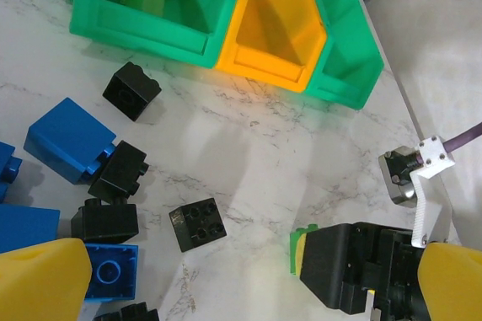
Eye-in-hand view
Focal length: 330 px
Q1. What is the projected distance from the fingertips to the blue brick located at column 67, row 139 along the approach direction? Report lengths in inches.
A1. Still 4.2 inches.

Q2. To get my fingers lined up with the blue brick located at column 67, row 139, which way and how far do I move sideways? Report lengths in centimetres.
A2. Around 11.3 centimetres to the left.

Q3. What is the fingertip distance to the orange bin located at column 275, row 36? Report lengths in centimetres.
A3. Around 35.9 centimetres, I'd say.

